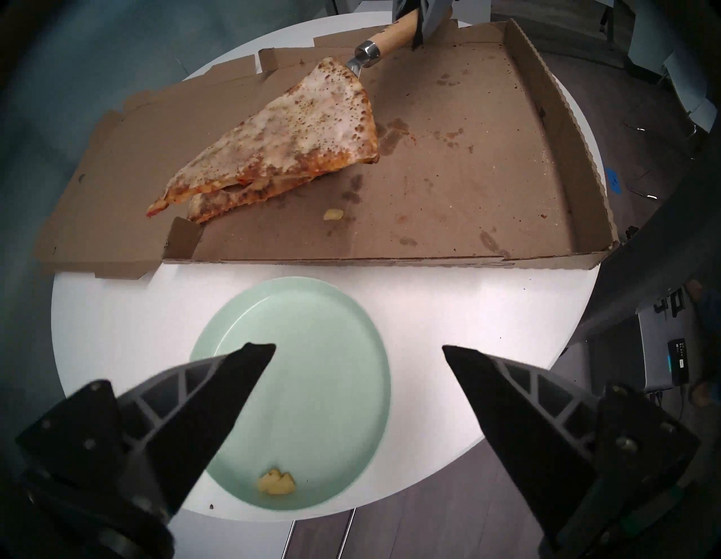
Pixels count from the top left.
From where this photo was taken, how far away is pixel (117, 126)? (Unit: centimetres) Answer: approx. 53.5 centimetres
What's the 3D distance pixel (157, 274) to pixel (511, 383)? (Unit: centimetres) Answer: approx. 38.6 centimetres
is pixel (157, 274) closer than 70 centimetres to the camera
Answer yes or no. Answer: yes
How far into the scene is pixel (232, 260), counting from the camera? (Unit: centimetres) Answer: approx. 27.0 centimetres
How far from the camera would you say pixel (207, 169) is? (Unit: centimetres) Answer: approx. 19.0 centimetres
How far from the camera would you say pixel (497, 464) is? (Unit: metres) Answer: approx. 0.742 metres
